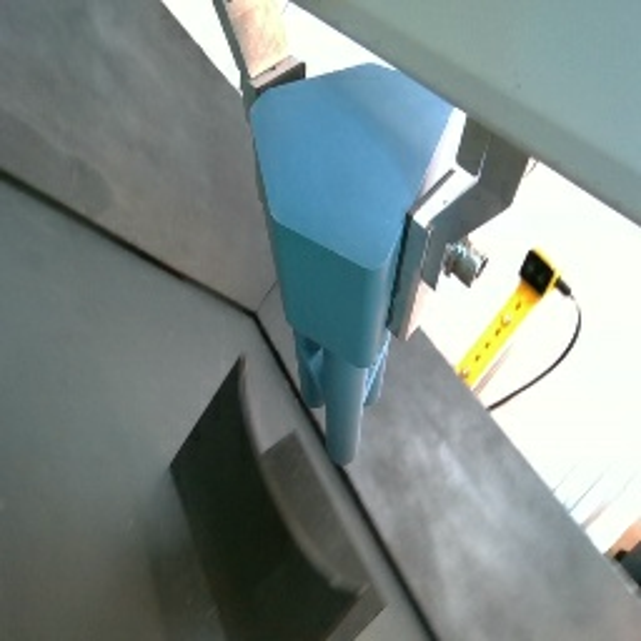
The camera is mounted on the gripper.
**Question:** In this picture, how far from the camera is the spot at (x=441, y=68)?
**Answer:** 2.9 in

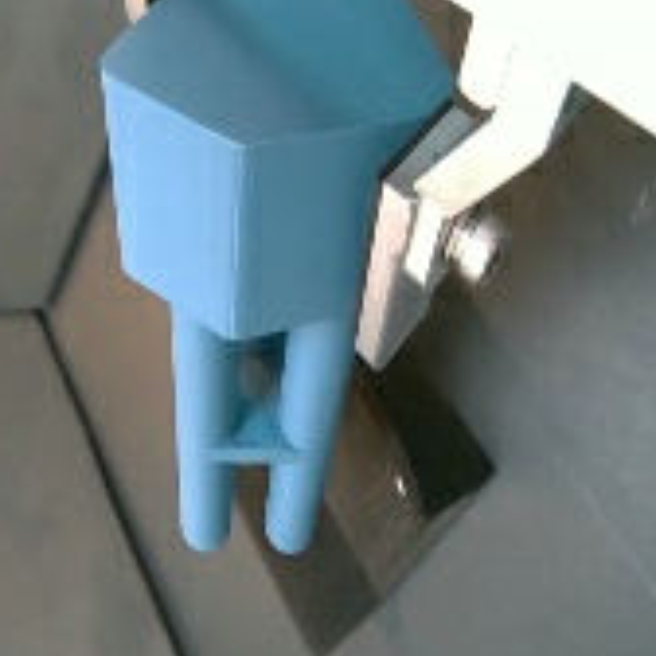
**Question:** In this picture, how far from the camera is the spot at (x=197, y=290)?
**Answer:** 5.2 in

